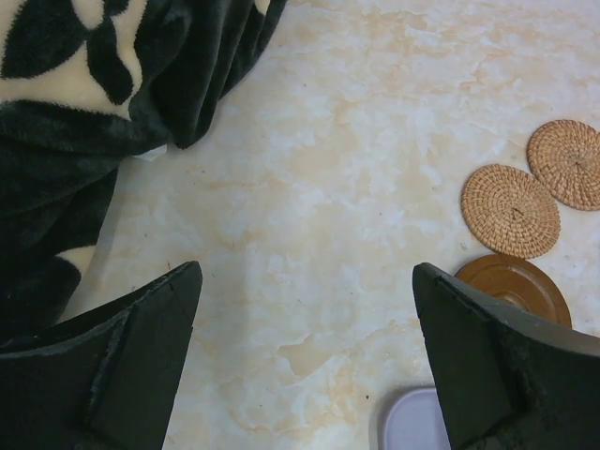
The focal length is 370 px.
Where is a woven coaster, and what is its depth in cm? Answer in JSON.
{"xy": [509, 211], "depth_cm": 35.3}
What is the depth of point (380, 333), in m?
0.304
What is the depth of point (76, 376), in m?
0.071
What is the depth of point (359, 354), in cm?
29.7
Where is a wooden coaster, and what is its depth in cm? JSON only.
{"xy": [504, 277], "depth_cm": 32.4}
